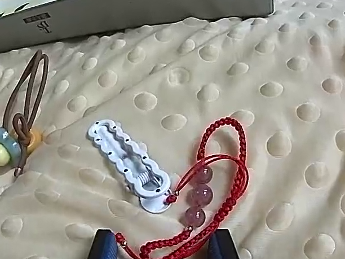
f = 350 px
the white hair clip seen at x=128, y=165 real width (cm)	1.4
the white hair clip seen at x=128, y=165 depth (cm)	13.6
